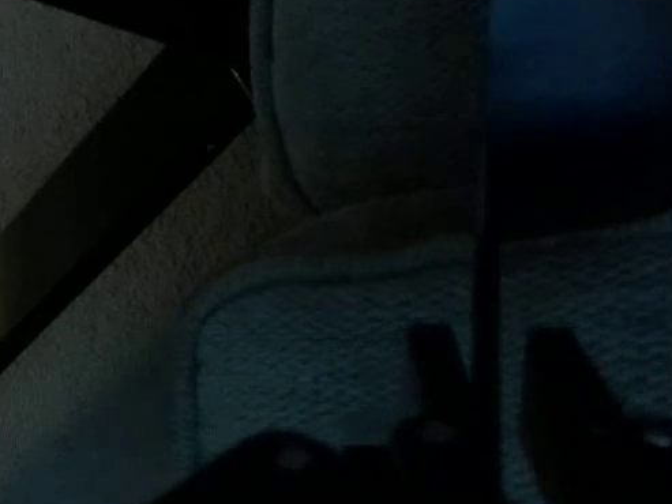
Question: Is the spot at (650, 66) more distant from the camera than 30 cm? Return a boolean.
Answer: false

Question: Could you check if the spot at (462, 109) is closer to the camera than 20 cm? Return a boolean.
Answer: false

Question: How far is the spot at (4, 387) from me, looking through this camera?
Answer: 96.1 cm

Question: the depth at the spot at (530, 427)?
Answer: 16.9 cm

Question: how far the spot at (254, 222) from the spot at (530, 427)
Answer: 64.5 cm

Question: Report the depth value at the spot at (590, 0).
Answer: 15.7 cm

